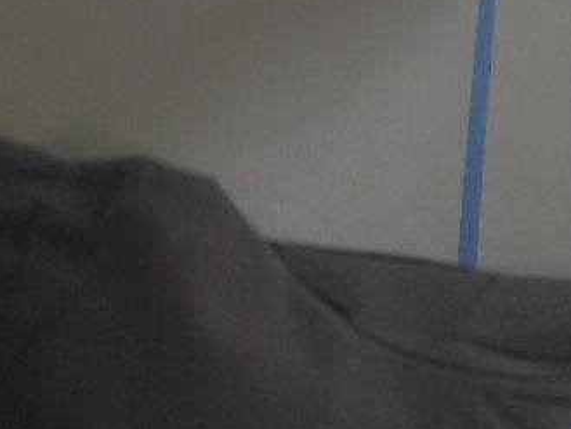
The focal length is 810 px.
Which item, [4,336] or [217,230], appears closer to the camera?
[4,336]

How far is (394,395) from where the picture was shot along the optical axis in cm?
31.3

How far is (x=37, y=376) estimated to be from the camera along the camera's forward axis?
245mm

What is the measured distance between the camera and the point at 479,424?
12.92 inches

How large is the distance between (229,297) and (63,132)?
8.4 centimetres

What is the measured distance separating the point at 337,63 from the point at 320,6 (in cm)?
3.0

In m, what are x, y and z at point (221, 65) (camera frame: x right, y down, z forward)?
(-0.026, -0.061, 0.332)

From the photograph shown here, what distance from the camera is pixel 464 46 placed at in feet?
1.367

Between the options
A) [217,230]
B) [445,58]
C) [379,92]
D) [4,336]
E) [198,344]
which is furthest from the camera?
[445,58]

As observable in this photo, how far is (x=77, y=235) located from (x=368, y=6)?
0.195 meters

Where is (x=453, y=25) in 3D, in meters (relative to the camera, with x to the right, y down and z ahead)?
(0.082, -0.093, 0.418)

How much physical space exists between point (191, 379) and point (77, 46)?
13.2 centimetres

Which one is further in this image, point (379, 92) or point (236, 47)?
point (379, 92)

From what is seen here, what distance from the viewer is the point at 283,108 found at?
341 millimetres

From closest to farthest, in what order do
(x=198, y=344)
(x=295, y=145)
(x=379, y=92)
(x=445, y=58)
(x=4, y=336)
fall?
(x=4, y=336) < (x=198, y=344) < (x=295, y=145) < (x=379, y=92) < (x=445, y=58)

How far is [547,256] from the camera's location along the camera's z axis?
0.387 metres

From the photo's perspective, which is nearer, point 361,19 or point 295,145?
point 295,145

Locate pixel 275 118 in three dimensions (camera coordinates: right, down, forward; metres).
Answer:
(-0.005, -0.039, 0.336)

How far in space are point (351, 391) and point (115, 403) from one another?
9.3 centimetres

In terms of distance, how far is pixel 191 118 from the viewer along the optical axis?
1.031 ft

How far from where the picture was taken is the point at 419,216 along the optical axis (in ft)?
1.168

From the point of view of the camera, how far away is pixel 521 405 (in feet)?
1.125
